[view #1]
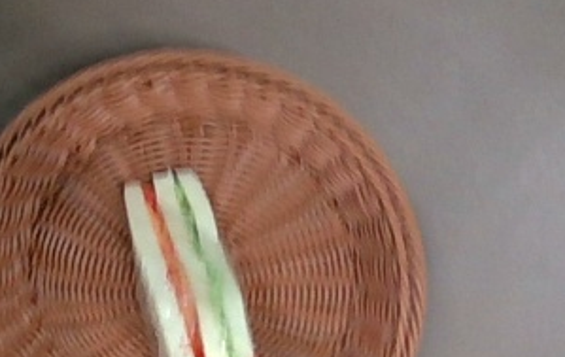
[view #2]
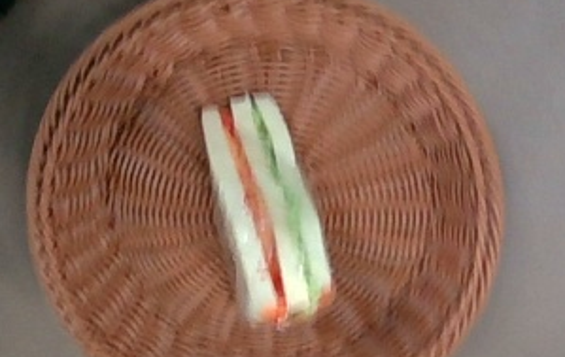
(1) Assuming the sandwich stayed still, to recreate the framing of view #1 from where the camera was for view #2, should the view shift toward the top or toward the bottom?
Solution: toward the top
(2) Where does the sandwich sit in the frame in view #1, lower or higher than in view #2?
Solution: lower
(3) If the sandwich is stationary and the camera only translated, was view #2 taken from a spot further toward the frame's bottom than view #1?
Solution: yes
